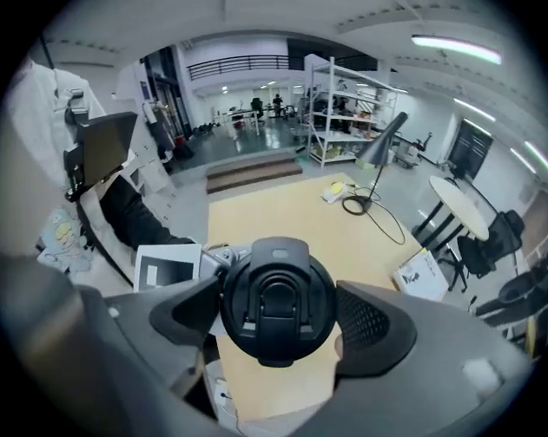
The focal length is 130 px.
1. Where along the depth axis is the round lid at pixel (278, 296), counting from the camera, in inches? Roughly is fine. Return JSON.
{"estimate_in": 4}
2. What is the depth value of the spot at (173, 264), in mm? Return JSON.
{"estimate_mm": 136}
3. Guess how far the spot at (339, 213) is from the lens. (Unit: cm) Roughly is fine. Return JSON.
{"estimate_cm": 64}
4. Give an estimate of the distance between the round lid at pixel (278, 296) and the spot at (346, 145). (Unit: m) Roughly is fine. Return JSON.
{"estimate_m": 3.16}
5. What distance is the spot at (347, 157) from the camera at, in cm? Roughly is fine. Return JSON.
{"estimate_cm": 231}
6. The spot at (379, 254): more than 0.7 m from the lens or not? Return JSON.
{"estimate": false}
